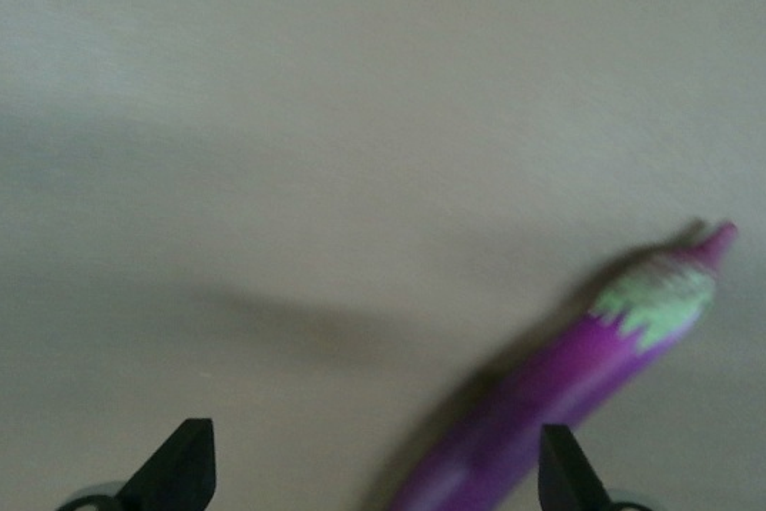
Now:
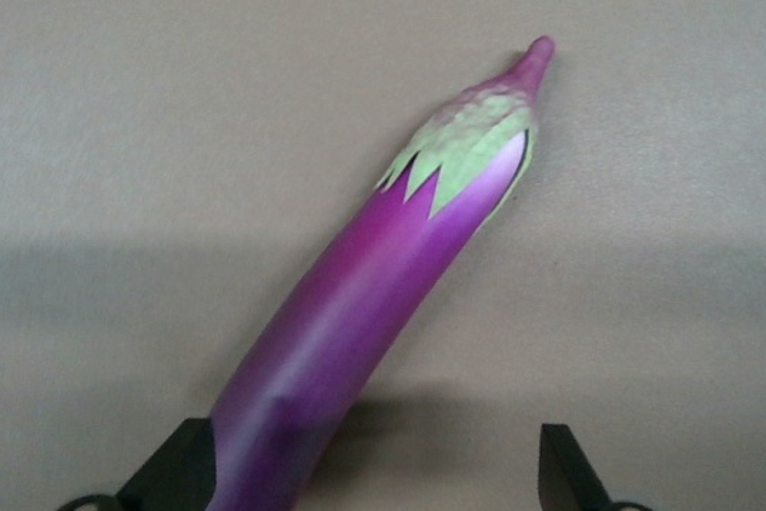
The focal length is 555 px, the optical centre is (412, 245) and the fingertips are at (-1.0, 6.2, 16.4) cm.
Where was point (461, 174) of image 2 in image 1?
[663, 329]
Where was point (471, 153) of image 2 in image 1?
[673, 315]
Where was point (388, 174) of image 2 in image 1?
[602, 309]
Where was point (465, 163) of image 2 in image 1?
[669, 322]
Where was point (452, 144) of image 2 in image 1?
[662, 307]
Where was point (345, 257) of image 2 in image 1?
[569, 369]
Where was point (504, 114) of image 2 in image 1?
[701, 290]
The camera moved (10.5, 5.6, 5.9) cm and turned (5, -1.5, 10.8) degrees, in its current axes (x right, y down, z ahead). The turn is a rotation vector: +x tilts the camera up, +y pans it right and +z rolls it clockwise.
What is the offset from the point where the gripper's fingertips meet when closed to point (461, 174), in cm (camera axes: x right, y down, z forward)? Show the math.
Same point in image 1: (663, 329)
Lens distortion: small
With the camera's turn undone = (663, 329) rotated by (-5, 1.5, -10.8) degrees = (700, 329)
Disparity in x = 700 − 461 = 239 px
Pixels from centre = 700 − 412 = 288 px
Depth = (focal length × move right − pixels from centre × move ahead) / disparity = (555 × 10.5 − 288 × 5.9) / 239 = (5827.5 − 1699.2) / 239 = 4128.3 / 239 = 17.3 cm
Right of the camera = (x − centre x) × depth / focal length = (461 − 412) × 17.3 / 555 = 1.5 cm
Down from the camera = (y − centre y) × depth / focal length = (174 − 245) × 17.3 / 555 = -2.2 cm
Offset = (right, down, depth) − fingertips = (1.5, -2.2, 17.3) − (-1.0, 6.2, 16.4) = (2.5, -8.4, 0.9) cm
Would closing now pinch that exact spot? no
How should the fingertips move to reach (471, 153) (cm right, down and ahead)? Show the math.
Same point in image 1: (673, 315)
Lens distortion: small
With the camera's turn undone = (673, 315) rotated by (-5, 1.5, -10.8) degrees = (707, 313)
Disparity in x = 707 − 471 = 236 px
Pixels from centre = 707 − 412 = 295 px
Depth = (focal length × move right − pixels from centre × move ahead) / disparity = (555 × 10.5 − 295 × 5.9) / 236 = (5827.5 − 1740.5) / 236 = 4087 / 236 = 17.3 cm
Right of the camera = (x − centre x) × depth / focal length = (471 − 412) × 17.3 / 555 = 1.8 cm
Down from the camera = (y − centre y) × depth / focal length = (153 − 245) × 17.3 / 555 = -2.9 cm
Offset = (right, down, depth) − fingertips = (1.8, -2.9, 17.3) − (-1.0, 6.2, 16.4) = (2.8, -9.1, 0.9) cm
Would closing now pinch that exact spot? no
